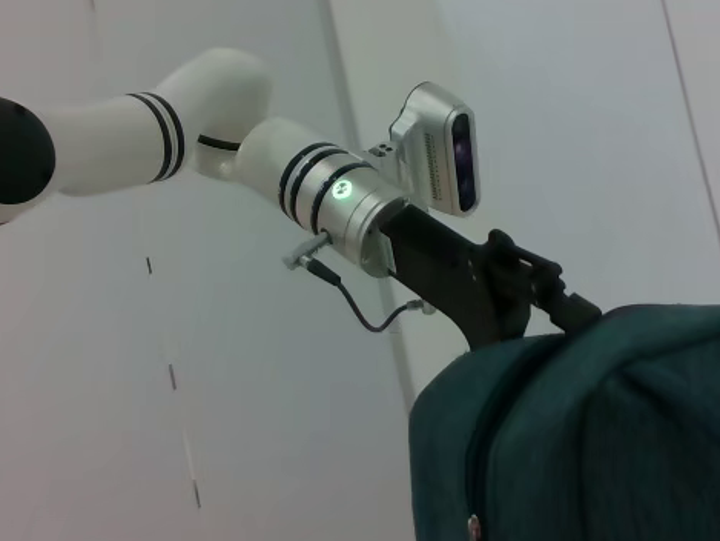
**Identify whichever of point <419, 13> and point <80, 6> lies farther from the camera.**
Point <80, 6>.

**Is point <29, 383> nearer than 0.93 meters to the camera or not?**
Nope.

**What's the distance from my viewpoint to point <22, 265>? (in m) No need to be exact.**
1.4 meters.

